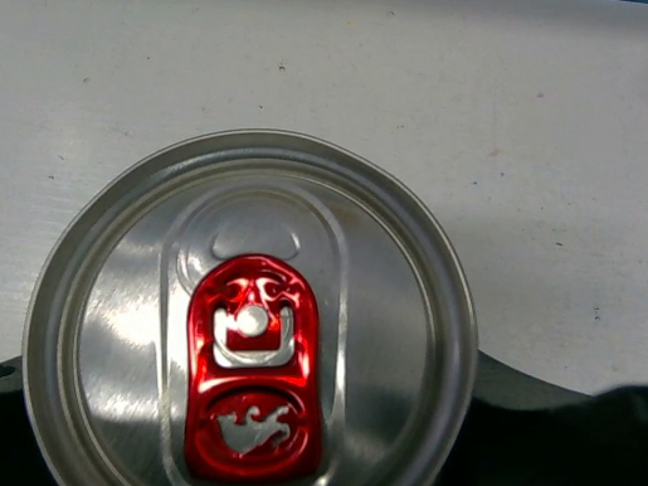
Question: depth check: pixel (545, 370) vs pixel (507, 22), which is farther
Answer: Pixel (507, 22).

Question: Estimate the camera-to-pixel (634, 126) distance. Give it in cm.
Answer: Approximately 24 centimeters.

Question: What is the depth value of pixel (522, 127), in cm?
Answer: Approximately 23 centimeters.

